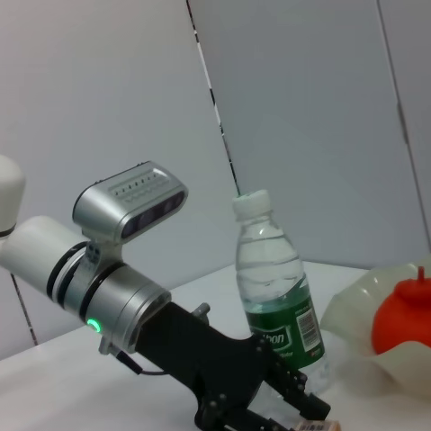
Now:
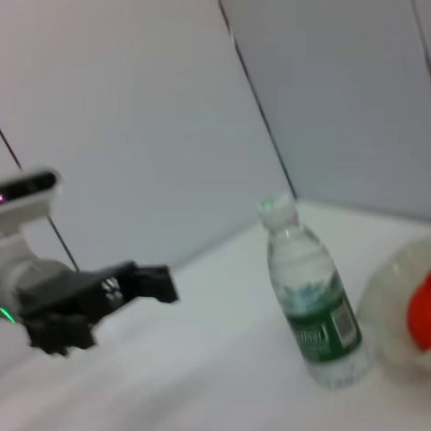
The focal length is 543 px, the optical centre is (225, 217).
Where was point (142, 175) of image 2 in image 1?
hidden
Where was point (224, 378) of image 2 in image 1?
[171, 398]
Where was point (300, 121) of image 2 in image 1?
[269, 171]
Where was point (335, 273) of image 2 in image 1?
[304, 275]
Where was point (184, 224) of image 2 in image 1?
[141, 263]
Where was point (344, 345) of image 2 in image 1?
[306, 352]
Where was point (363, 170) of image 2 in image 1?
[326, 219]
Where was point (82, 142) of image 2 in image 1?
[48, 163]
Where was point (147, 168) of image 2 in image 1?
hidden
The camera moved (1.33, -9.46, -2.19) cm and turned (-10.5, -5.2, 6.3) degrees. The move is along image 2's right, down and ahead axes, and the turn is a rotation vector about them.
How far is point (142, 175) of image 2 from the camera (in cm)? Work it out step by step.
Same point in image 1: hidden, so can't triangulate
Depth by eye ≈ 90.8 cm
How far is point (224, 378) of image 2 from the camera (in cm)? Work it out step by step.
Same point in image 1: (171, 398)
Lens distortion: small
Corrected for the turn = (171, 398) rotated by (10.5, 5.2, -6.3) degrees = (236, 294)
Parallax in y = 294 - 378 = -84 px
Pixels from centre = 294 - 217 = 77 px
Depth = (focal length · move down - pixels from centre · move ahead) / parallax = (543 · (-9.46) - 77 · (-2.19)) / (-84) = (-5136.78 - (-168.63)) / (-84) = -4968.15 / (-84) = 59.1 cm
